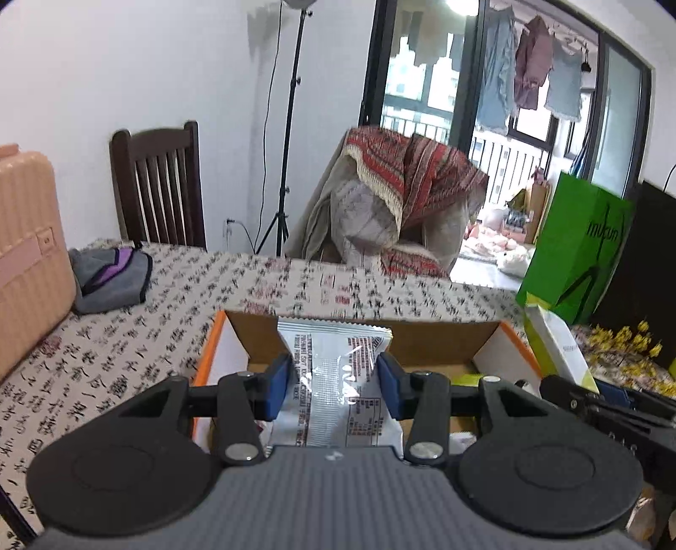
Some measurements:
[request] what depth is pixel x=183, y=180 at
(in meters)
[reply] 0.89 meters.
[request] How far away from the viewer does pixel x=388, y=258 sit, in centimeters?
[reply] 99 centimeters.
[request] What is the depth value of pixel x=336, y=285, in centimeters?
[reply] 52 centimeters.
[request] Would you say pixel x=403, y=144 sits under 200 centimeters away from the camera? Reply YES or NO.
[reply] YES.
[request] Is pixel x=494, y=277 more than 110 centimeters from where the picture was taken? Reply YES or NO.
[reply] YES.
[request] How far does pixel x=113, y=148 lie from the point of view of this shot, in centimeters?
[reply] 54 centimeters.
